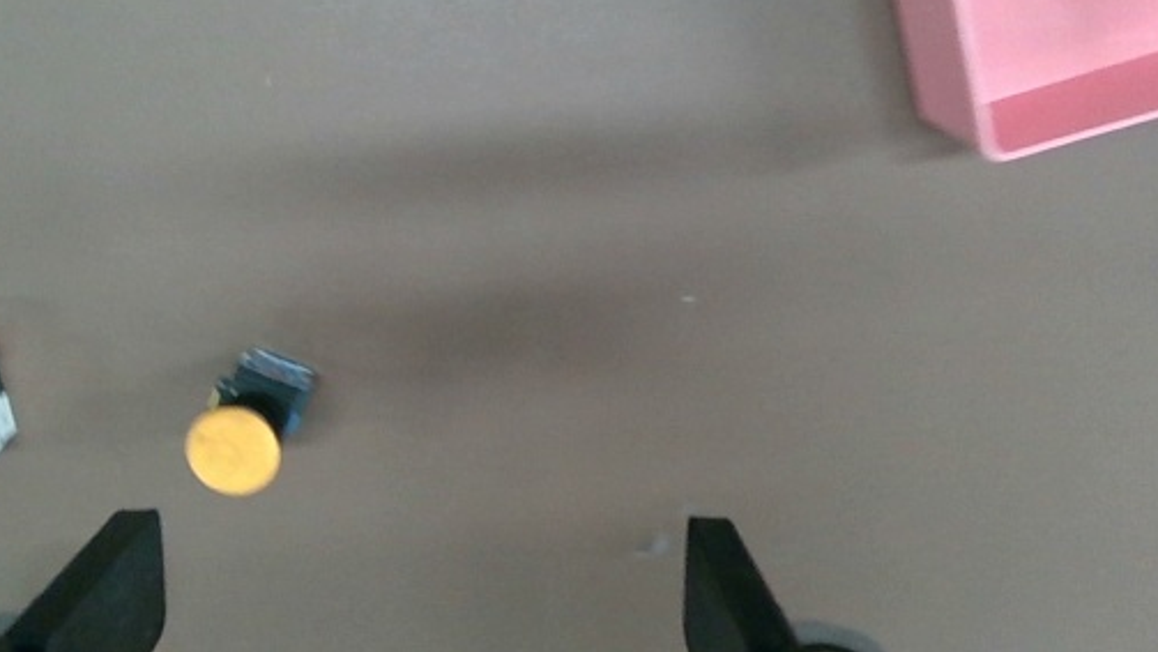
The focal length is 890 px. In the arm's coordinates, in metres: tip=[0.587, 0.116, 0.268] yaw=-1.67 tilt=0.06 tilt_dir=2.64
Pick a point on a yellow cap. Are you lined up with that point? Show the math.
Yellow cap: pixel (233, 448)
Going straight down, the gripper lands at: (476, 242)
Gap right in the image ≈ -0.102 m
Gap up in the image ≈ -0.072 m
Image right, in the arm's axes = (cos(yaw), sin(yaw)) = (cos(-1.67), sin(-1.67)) = (-0.099, -0.995)
Image up, in the arm's axes = (-sin(yaw), cos(yaw)) = (0.995, -0.099)
Move = gap right × image right + gap up × image up = -0.102 × (-0.099, -0.995) + (-0.072) × (0.995, -0.099) = (-0.062, 0.109) m
Goal = tip + move = (0.587, 0.116) + (-0.062, 0.109) = (0.525, 0.225) m
Length of the move = √((-0.062)² + 0.109²) = 0.125 m
Lined up (within 0.02 m)? 0.125 ≥ 0.02, so no
